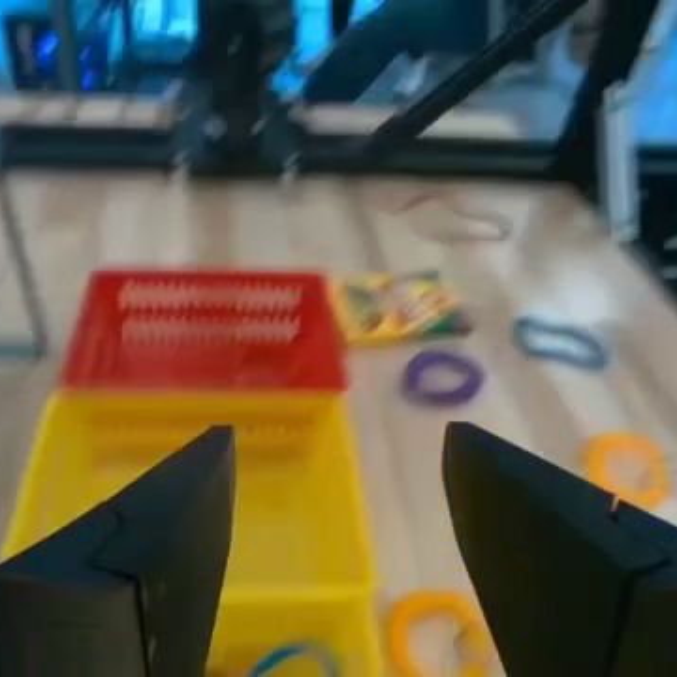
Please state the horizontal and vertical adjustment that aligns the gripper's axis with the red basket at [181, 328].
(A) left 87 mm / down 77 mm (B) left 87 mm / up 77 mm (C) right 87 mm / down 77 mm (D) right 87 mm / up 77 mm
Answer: (A) left 87 mm / down 77 mm
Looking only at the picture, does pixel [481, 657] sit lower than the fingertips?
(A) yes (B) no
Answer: (A) yes
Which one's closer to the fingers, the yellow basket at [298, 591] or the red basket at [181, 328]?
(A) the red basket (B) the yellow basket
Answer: (B) the yellow basket
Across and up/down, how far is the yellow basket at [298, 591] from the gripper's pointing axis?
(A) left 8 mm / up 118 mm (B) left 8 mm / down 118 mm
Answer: (B) left 8 mm / down 118 mm
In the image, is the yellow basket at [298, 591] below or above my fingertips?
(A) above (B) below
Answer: (B) below
